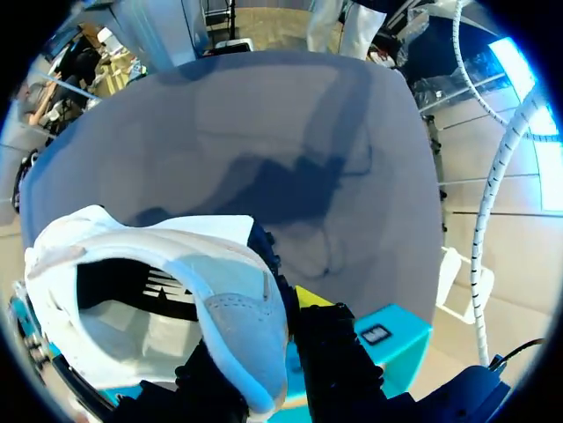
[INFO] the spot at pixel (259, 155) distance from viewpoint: 31 centimeters.
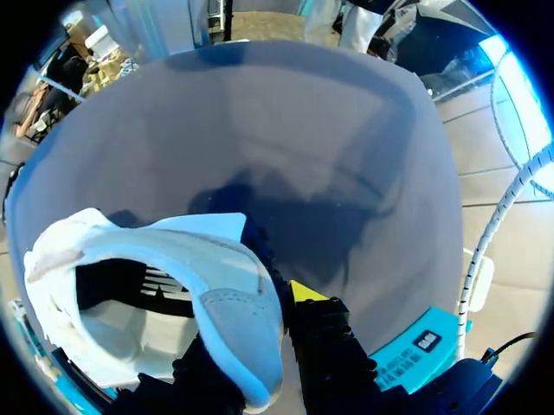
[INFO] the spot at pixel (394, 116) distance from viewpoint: 28 centimeters.
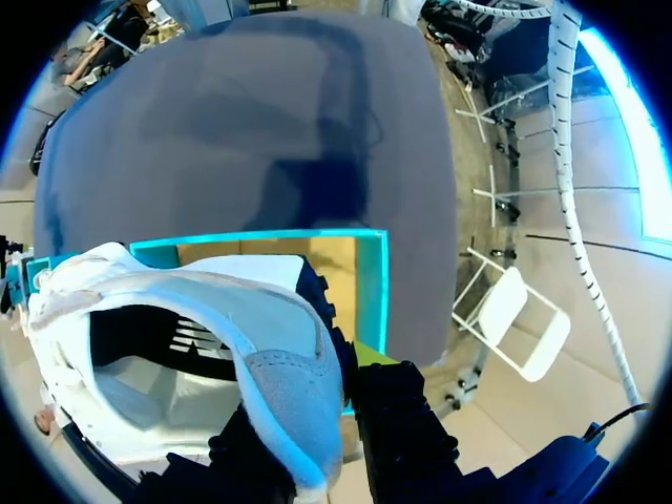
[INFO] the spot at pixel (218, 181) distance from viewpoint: 36 centimeters.
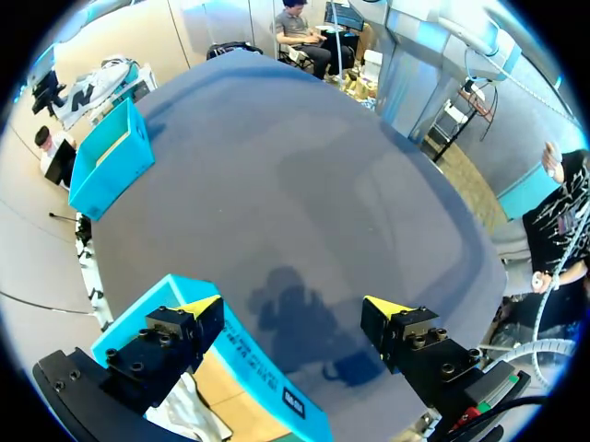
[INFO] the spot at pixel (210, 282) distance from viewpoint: 35 centimeters.
